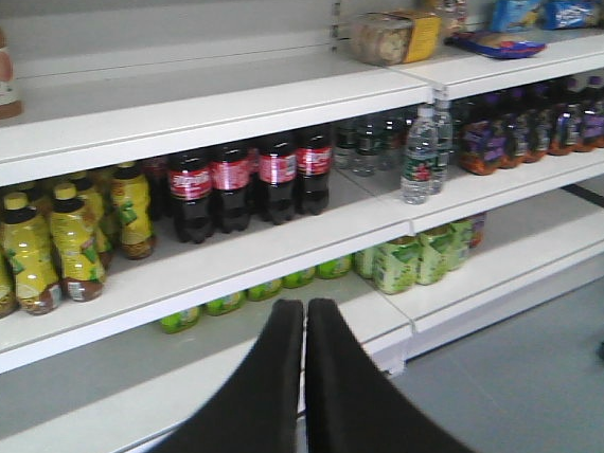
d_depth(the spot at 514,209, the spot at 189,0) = 0.67 meters
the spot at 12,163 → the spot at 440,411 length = 1.00 meters
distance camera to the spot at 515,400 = 1.25 meters
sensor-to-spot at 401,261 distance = 1.25 meters
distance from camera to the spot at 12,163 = 0.68 meters
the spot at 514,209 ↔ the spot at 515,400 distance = 0.66 meters
